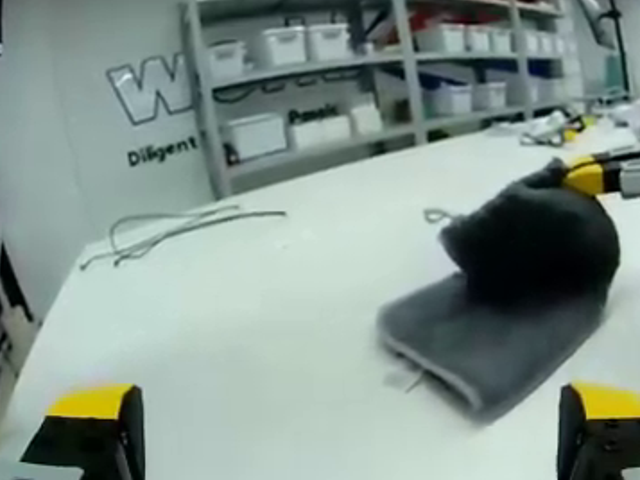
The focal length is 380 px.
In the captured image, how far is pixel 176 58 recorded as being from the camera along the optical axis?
2462 millimetres

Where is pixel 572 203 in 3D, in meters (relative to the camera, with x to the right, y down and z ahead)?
(0.237, -0.033, 0.302)

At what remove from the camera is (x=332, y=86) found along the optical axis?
3.076 m

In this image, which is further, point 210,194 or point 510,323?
point 210,194

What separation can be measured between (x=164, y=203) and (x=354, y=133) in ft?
5.056

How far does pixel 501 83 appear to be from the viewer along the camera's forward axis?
3308 mm

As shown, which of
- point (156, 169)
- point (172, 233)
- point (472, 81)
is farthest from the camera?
point (472, 81)

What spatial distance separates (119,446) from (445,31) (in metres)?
3.448

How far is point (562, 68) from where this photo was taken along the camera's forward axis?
12.938 feet

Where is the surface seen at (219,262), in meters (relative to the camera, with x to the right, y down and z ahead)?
(-0.183, 0.041, 0.680)

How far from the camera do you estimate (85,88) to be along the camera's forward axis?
2204 millimetres

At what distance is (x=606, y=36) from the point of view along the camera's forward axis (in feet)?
5.001

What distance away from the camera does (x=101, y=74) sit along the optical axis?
223.9 centimetres

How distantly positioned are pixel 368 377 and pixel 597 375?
0.206 meters

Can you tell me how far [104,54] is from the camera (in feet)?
7.260

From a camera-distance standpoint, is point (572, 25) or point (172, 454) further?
point (572, 25)

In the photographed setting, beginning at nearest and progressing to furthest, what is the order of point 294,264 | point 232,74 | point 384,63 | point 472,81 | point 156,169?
point 294,264 → point 232,74 → point 156,169 → point 384,63 → point 472,81

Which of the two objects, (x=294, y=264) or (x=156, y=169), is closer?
(x=294, y=264)

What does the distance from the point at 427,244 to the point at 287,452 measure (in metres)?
0.398

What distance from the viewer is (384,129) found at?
9.327 ft

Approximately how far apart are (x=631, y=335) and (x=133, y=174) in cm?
286.1

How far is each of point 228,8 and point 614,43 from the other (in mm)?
2555

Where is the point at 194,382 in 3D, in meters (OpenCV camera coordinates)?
(-0.132, 0.148, 0.364)
